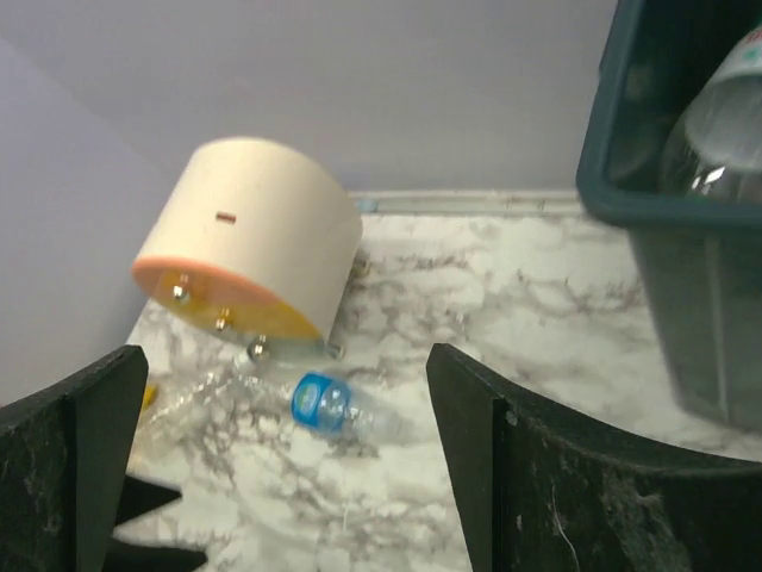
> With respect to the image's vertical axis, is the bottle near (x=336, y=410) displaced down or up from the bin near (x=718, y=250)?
down
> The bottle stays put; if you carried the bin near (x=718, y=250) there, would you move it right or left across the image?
left
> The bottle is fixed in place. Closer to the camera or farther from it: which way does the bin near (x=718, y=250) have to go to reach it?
farther
